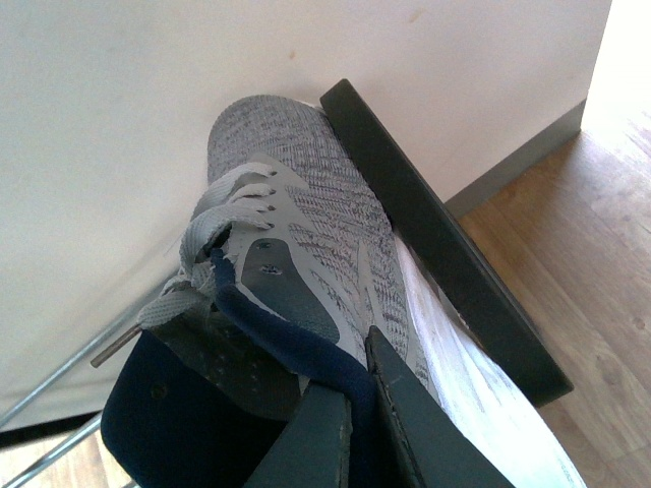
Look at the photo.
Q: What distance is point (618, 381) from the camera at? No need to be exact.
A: 58 cm
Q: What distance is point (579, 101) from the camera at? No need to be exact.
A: 56 cm
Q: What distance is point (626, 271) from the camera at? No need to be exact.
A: 60 cm
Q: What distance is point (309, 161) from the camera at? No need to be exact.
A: 17 cm
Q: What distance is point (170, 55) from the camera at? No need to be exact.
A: 21 cm
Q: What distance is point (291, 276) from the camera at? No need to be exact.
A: 10 cm
